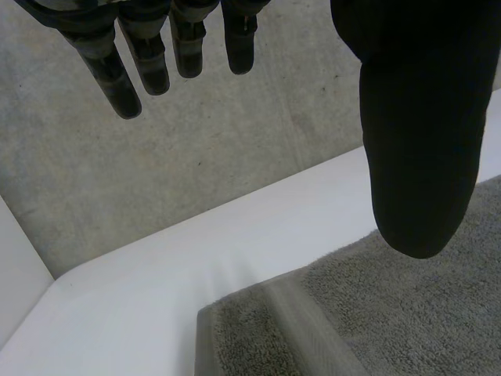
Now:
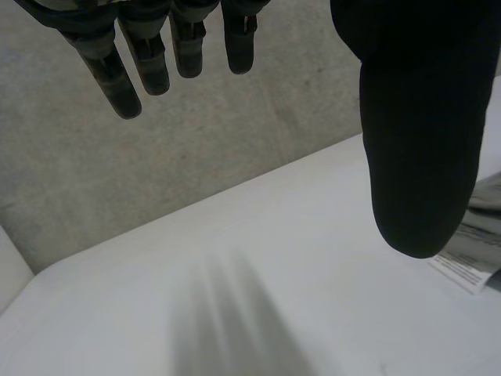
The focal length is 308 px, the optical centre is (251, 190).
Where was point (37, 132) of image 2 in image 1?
[58, 139]
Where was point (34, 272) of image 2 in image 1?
[54, 277]
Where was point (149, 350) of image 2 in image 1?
[174, 361]
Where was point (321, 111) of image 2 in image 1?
[337, 117]
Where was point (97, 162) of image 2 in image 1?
[116, 168]
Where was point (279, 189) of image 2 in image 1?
[297, 196]
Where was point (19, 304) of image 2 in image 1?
[41, 308]
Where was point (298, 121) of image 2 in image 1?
[315, 127]
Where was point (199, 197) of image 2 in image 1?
[215, 203]
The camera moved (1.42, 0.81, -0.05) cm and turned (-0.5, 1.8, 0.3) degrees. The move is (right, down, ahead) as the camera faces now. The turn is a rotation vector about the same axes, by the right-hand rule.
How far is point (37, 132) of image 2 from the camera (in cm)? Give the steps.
Match in image 1: (58, 139)
Lens distortion: small
Corrected for the turn = (58, 139) rotated by (0.5, -1.8, -0.3) degrees = (44, 136)
Parallax in x = 44 - 37 = 7 px, too small to triangulate
Depth by eye ~ 55.7 cm
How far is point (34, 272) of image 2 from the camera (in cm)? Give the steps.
Match in image 1: (54, 277)
Lens distortion: small
Corrected for the turn = (54, 277) rotated by (0.5, -1.8, -0.3) degrees = (41, 277)
Parallax in x = 41 - 34 = 7 px, too small to triangulate
Depth by eye ~ 60.3 cm
